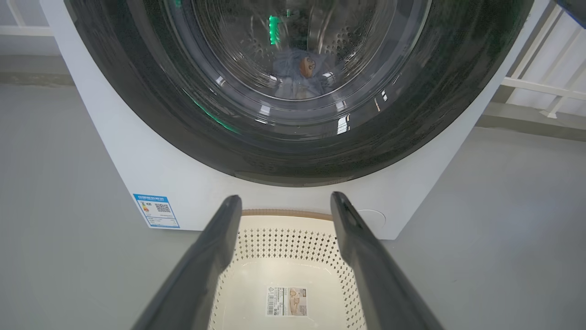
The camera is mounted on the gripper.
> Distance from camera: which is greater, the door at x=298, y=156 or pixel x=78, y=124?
pixel x=78, y=124
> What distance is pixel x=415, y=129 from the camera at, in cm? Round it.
29
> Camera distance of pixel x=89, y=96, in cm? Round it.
30
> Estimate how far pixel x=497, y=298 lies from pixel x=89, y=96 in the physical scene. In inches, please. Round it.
33
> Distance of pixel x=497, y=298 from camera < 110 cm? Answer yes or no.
yes
